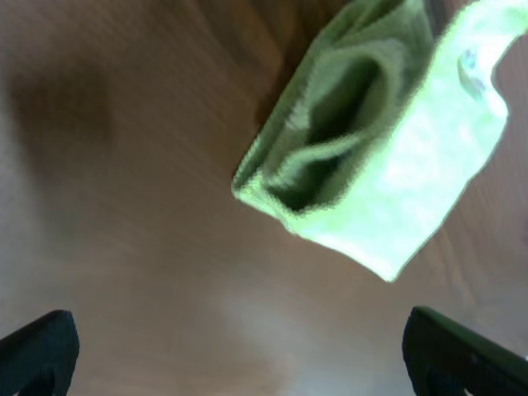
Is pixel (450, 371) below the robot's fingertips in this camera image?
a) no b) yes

b)

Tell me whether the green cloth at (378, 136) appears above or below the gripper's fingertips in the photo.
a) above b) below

a)

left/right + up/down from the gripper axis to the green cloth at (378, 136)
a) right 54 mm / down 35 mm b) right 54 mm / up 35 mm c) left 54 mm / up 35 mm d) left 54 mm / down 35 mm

b)

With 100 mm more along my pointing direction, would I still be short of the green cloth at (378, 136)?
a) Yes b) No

b)

